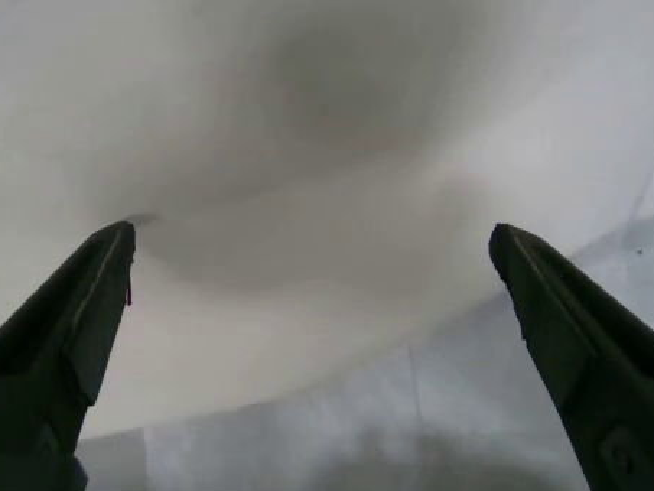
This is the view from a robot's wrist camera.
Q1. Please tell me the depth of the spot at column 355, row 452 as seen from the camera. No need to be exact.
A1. 70 cm, roughly.

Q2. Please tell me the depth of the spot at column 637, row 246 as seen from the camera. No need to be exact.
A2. 58 cm, roughly.

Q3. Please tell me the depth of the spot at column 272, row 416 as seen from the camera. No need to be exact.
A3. 78 cm, roughly.

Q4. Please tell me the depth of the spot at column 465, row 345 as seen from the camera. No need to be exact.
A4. 65 cm, roughly.

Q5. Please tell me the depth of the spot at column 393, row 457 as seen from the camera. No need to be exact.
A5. 68 cm, roughly.

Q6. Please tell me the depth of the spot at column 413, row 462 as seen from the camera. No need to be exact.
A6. 66 cm, roughly.

